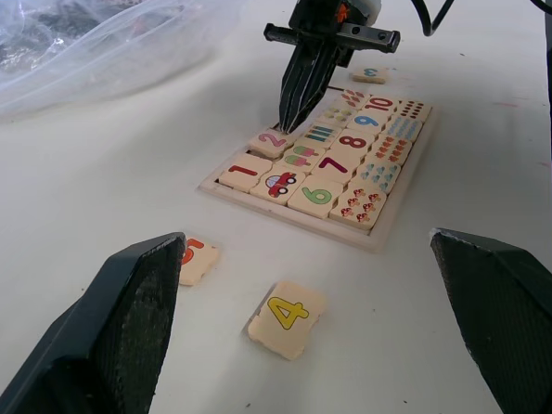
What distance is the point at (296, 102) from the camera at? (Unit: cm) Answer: 28.8
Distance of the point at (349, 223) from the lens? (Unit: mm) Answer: 231
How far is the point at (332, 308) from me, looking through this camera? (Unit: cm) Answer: 18.8
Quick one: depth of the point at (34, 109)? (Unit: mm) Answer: 359
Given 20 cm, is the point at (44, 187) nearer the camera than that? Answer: no
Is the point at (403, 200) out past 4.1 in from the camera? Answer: yes
